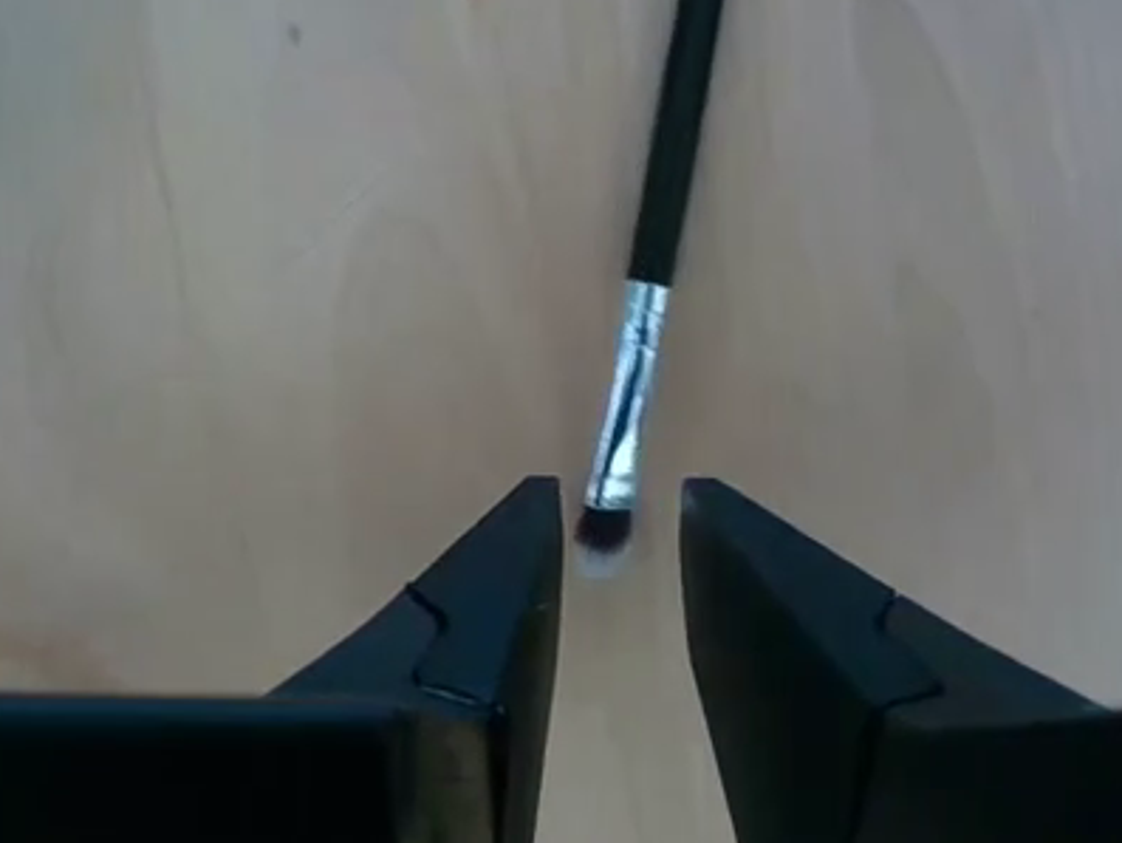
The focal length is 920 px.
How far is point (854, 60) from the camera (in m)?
0.121
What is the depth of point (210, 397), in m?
0.123
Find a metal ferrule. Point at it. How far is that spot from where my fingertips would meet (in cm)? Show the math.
Where the fingertips would meet: at (616, 517), depth ≈ 11.0 cm
Metal ferrule: at (645, 295), depth ≈ 12.2 cm
Ahead = object depth − fingertip depth = 12.2 − 11.0 = 1.2 cm
Right of the fingertips ≈ 0.5 cm
Down from the fingertips ≈ -2.7 cm
Total distance = √(ahead² + right² + down²) = √(1.2² + 0.5² + (-2.7)²) = 3.0 cm
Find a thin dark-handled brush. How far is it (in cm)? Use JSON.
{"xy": [600, 533], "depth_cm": 12.4}
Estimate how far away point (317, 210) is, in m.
0.121
